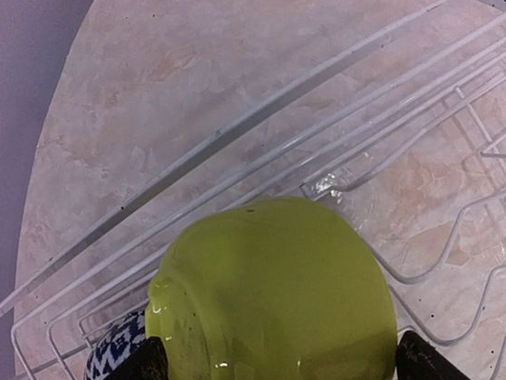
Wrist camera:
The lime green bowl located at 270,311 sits 0.9 in from the gripper's fingertips.
